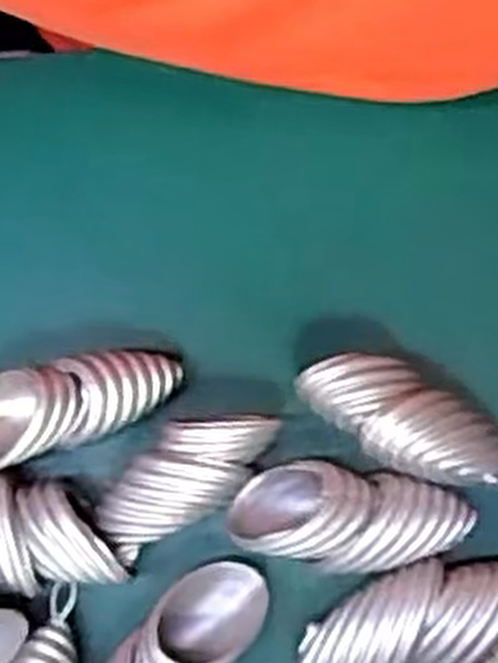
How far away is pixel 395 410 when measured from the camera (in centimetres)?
29.1

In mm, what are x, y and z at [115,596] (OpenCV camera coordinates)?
(-39, 76, 320)

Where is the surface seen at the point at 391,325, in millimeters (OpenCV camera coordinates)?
(44, -2, 317)

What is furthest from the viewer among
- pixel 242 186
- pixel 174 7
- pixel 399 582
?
pixel 242 186

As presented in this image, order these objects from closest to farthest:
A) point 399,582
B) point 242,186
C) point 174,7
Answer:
point 174,7, point 399,582, point 242,186

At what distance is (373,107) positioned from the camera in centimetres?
31.9

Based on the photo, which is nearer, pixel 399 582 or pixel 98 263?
pixel 399 582

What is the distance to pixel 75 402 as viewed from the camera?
0.987 ft

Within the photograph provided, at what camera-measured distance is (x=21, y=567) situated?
11.71 inches

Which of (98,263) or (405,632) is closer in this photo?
(405,632)

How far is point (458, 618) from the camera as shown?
0.285 m

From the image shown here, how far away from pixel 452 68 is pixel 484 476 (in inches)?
4.60

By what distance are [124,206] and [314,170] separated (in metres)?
0.063

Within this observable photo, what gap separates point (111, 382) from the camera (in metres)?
0.301

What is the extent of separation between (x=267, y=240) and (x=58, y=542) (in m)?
0.107

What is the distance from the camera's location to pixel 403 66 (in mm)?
291

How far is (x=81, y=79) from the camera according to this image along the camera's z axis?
0.335 meters

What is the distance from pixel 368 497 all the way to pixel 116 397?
7.7cm

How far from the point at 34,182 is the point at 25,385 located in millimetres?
69

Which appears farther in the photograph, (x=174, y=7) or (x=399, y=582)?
(x=399, y=582)

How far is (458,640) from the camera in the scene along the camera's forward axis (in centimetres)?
28.6

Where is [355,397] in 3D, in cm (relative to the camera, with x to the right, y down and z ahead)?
(3.1, 1.8, 29.5)
